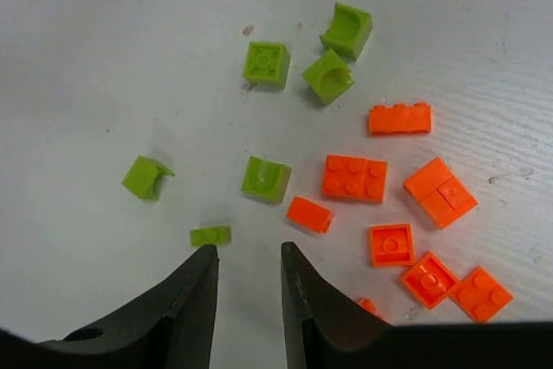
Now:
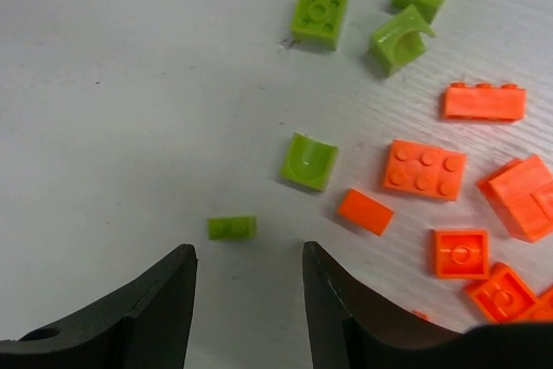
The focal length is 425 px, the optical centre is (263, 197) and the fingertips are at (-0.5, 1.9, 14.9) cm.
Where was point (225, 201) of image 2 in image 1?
[205, 215]
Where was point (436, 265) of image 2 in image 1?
[372, 256]
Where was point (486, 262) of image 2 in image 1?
[411, 250]
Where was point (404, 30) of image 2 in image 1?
[325, 69]
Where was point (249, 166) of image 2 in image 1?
[222, 186]
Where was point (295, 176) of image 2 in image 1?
[253, 190]
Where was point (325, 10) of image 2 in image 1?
[268, 59]
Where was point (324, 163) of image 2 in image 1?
[274, 178]
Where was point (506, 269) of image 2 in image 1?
[428, 255]
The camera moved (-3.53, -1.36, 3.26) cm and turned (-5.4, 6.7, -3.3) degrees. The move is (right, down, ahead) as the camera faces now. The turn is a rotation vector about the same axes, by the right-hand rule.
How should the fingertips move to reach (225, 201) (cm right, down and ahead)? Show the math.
In image 1: (205, 215)
Lens distortion: small
With the camera's turn undone = (205, 215) rotated by (5.4, -6.7, 3.3) degrees = (153, 170)
Disparity in x = 153 - 225 = -72 px
Pixels from centre = 153 - 263 = -110 px
Depth = (focal length * move right - pixels from centre * move ahead) / disparity = (425 * (-3.53) - (-110) * 3.26) / (-72) = (-1500.25 - (-358.6)) / (-72) = -1141.65 / (-72) = 15.9 cm
Right of the camera = (x - centre x) * depth / focal length = (225 - 263) * 15.9 / 425 = -1.4 cm
Down from the camera = (y - centre y) * depth / focal length = (201 - 197) * 15.9 / 425 = 0.1 cm
From the fingertips = (right, down, depth) - fingertips = (-1.4, 0.1, 15.9) - (-0.5, 1.9, 14.9) = (-0.9, -1.8, 1.0) cm
If I closed now, would that point be between the fingertips? no
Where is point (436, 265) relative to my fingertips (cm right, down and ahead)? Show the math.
In image 1: (372, 256)
Lens distortion: small
With the camera's turn undone = (372, 256) rotated by (5.4, -6.7, 3.3) degrees = (317, 219)
Disparity in x = 317 - 436 = -119 px
Pixels from centre = 317 - 263 = 54 px
Depth = (focal length * move right - pixels from centre * move ahead) / disparity = (425 * (-3.53) - 54 * 3.26) / (-119) = (-1500.25 - 176.04) / (-119) = -1676.29 / (-119) = 14.1 cm
Right of the camera = (x - centre x) * depth / focal length = (436 - 263) * 14.1 / 425 = 5.7 cm
Down from the camera = (y - centre y) * depth / focal length = (265 - 197) * 14.1 / 425 = 2.3 cm
From the fingertips = (right, down, depth) - fingertips = (5.7, 2.3, 14.1) - (-0.5, 1.9, 14.9) = (6.2, 0.4, -0.8) cm
If I closed now, would that point be between the fingertips? no
